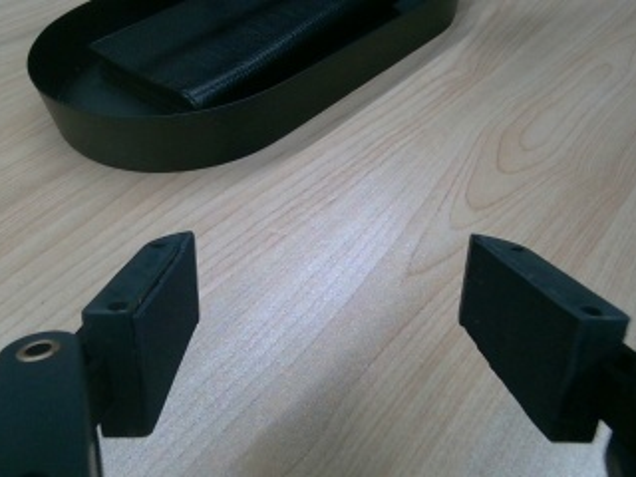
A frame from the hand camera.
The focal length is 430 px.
Question: Give me the range from the camera to pixel 239,384.
A) 13.5cm B) 8.1cm
Answer: A)

Question: Give me the range from the camera to the tray @ 165,140.
A) 33.3cm B) 18.4cm
Answer: B)

Question: Give me the range from the camera to pixel 221,233.
A) 8.5cm B) 17.5cm C) 35.9cm
Answer: B)

Question: Give me the range from the camera to pixel 26,100.
A) 16.1cm B) 34.6cm C) 23.6cm
Answer: C)

Question: Give me the range from the camera to pixel 537,454.
A) 5.8cm B) 12.5cm C) 27.2cm D) 58.8cm
Answer: B)

